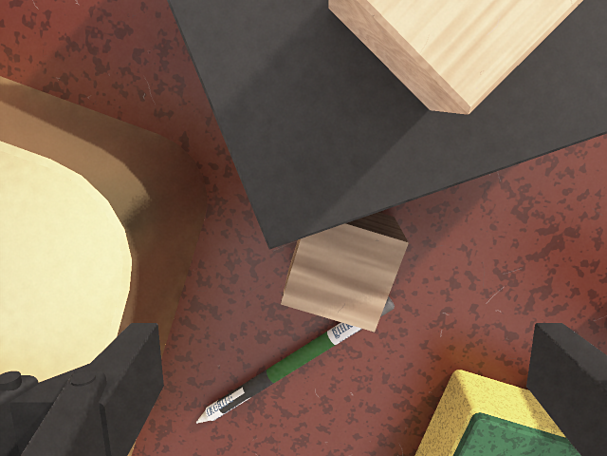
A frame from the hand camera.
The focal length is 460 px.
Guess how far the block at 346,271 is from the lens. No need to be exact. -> Approx. 17 cm.
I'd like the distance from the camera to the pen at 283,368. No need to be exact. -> Approx. 22 cm.
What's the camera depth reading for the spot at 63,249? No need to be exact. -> Approx. 21 cm.
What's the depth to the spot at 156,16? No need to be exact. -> Approx. 19 cm.
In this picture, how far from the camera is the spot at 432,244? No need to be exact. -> Approx. 21 cm.
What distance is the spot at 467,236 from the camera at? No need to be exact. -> Approx. 20 cm.
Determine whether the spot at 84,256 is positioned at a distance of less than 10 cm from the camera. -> No.
